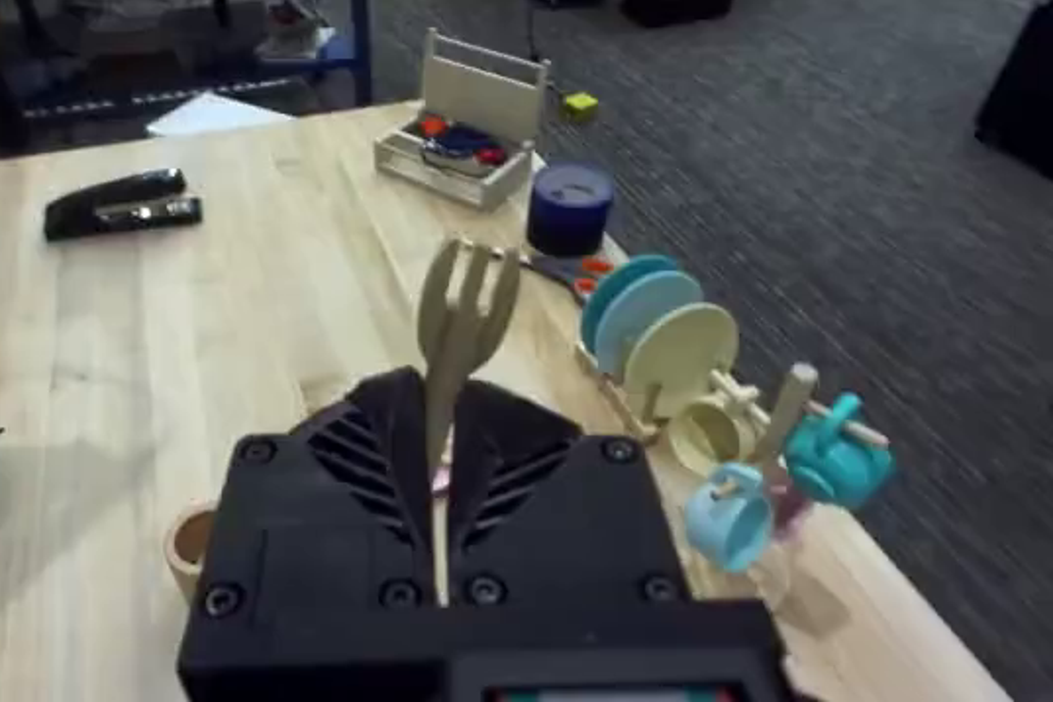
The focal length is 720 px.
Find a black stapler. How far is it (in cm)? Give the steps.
Pixel: (136, 202)
Edge pixels: (117, 178), (124, 229)
Size in pixels = sqrt((124 - 117)**2 + (229 - 178)**2) = 51 px
True size ~ 5.8 cm
Depth = focal length * true size / size in pixels = 720 * 5.8 / 51 = 81.9 cm
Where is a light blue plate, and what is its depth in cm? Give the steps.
Pixel: (663, 291)
Edge pixels: (597, 360), (683, 274)
Size in pixels = sqrt((683 - 597)**2 + (360 - 274)**2) = 122 px
True size ~ 10.5 cm
Depth = focal length * true size / size in pixels = 720 * 10.5 / 122 = 62.0 cm
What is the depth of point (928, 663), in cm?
50.8
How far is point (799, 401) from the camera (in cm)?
42.5
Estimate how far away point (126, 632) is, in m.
0.516
